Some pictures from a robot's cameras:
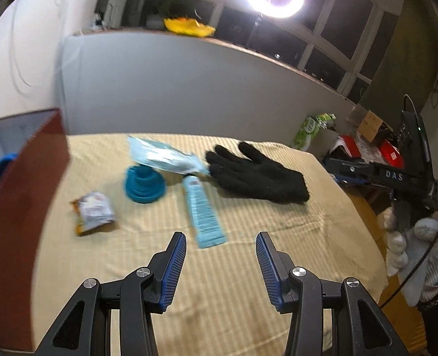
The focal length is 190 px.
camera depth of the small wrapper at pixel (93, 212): 181 millimeters
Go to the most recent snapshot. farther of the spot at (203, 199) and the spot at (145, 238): the spot at (203, 199)
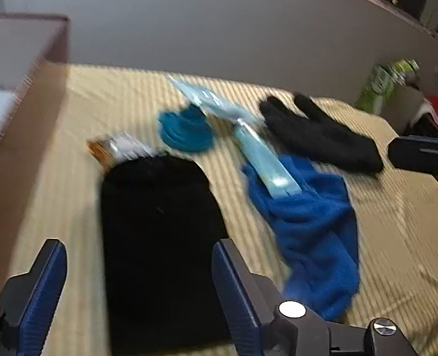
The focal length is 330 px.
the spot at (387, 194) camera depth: 416 millimeters
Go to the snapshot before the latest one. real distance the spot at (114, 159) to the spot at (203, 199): 169 millimeters
